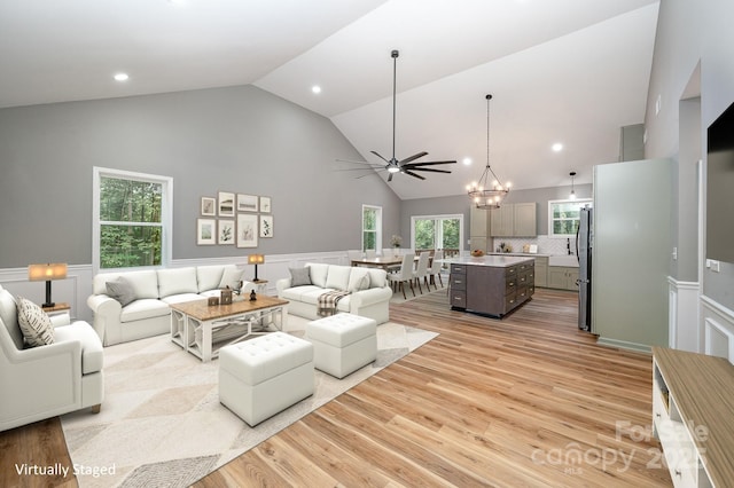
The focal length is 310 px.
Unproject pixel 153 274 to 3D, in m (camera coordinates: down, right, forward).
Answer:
(0.44, -3.07, 4.46)

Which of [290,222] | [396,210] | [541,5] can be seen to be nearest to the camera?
[541,5]

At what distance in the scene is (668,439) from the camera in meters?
1.55

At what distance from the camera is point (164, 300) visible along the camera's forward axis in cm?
430

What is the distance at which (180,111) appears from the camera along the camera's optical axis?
5.25 metres

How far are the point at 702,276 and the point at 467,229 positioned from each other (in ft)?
23.7

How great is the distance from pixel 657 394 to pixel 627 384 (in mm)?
1231

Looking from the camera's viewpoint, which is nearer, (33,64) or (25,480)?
(25,480)

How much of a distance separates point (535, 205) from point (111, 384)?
347 inches

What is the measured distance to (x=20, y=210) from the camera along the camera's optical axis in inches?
153

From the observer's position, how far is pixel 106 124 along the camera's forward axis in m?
4.50

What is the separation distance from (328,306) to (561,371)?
2.85 m

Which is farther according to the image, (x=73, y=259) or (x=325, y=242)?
(x=325, y=242)

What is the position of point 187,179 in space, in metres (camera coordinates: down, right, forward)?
(-1.12, -3.11, 5.39)

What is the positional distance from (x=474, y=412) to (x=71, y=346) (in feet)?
9.68

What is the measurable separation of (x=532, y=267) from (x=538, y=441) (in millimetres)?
4988

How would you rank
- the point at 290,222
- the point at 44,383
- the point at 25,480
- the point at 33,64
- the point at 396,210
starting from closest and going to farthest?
the point at 25,480 → the point at 44,383 → the point at 33,64 → the point at 290,222 → the point at 396,210

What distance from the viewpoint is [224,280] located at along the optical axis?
5082mm

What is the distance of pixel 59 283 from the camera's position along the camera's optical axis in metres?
4.23

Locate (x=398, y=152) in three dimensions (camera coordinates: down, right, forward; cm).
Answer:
(-247, 85, 841)

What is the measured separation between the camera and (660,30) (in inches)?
152

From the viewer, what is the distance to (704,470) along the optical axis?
1036mm

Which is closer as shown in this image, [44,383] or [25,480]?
[25,480]
